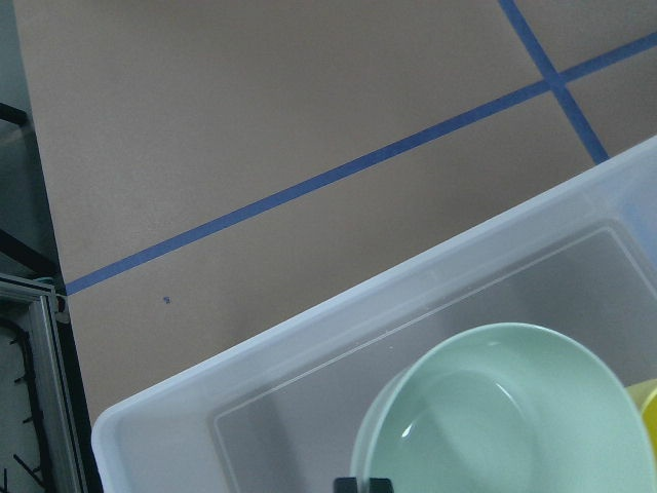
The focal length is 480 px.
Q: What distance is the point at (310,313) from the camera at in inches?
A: 8.9 inches
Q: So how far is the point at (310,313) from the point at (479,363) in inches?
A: 3.4 inches
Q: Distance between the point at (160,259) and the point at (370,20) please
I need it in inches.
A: 9.8 inches
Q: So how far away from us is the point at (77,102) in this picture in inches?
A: 16.4 inches
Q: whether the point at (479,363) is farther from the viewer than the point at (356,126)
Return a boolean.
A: False
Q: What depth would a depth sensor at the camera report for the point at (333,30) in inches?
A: 15.1 inches
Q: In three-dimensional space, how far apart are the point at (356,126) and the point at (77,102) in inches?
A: 9.9 inches
